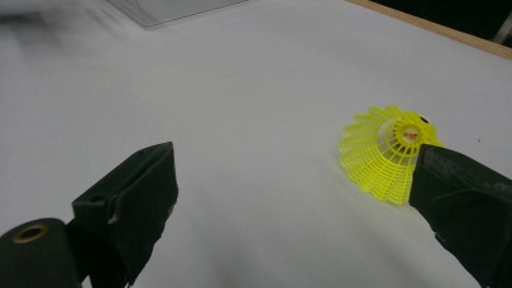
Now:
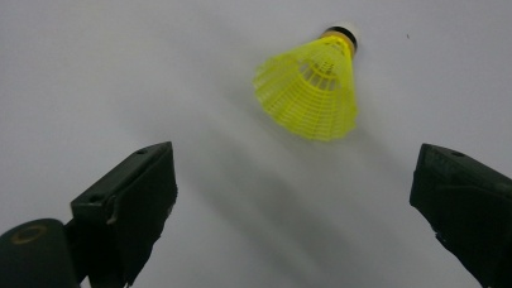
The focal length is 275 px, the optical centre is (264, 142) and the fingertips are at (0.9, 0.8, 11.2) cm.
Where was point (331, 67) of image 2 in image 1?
[409, 149]
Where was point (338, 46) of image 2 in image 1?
[416, 131]
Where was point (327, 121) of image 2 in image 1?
[400, 188]
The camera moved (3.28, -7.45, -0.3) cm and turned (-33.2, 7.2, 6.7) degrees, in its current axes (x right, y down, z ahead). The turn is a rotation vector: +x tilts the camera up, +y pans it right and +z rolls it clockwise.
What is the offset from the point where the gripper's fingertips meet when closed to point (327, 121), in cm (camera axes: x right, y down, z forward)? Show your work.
Same point in image 1: (400, 188)
Lens distortion: small
Without the rotation = (400, 188) rotated by (33.2, -7.2, -6.7) degrees = (364, 8)
Parallax in y = 8 - 121 = -113 px
Pixels from centre = 8 - 142 = -134 px
Depth = (focal length * move down - pixels from centre * move ahead) / parallax = (275 * (-7.45) - (-134) * (-0.3)) / (-113) = (-2048.75 - 40.2) / (-113) = -2088.95 / (-113) = 18.5 cm
Right of the camera = (x - centre x) * depth / focal length = (327 - 264) * 18.5 / 275 = 4.2 cm
Down from the camera = (y - centre y) * depth / focal length = (121 - 142) * 18.5 / 275 = -1.4 cm
Offset = (right, down, depth) - fingertips = (4.2, -1.4, 18.5) - (0.9, 0.8, 11.2) = (3.3, -2.2, 7.3) cm
Would closing now pinch that exact spot? no
